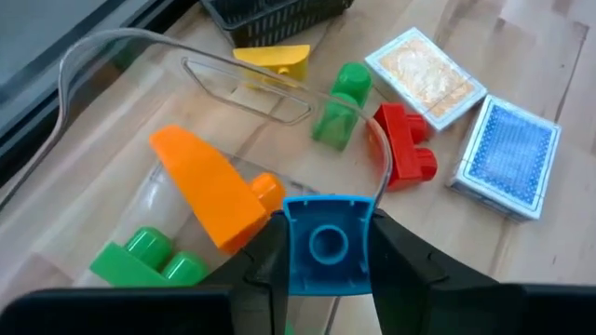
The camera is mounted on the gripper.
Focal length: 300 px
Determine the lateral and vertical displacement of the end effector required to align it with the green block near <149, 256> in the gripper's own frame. Move 4.2 in to the left and 2.4 in down to align with the green block near <149, 256>.
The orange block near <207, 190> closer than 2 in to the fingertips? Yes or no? no
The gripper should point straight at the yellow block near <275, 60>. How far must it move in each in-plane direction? Needs 1.2 in to the left and 2.2 in up to point at the yellow block near <275, 60>.
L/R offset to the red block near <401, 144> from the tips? Estimate: 2.5 in to the right.
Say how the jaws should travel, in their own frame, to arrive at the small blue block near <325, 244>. Roughly 0.1 in to the left, 0.0 in down and 0.5 in back.
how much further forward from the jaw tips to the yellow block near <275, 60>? 6.4 in in the pointing direction.
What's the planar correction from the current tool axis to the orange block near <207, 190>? To center the orange block near <207, 190> on the tool axis, the gripper moves 2.9 in to the left and 1.0 in down.
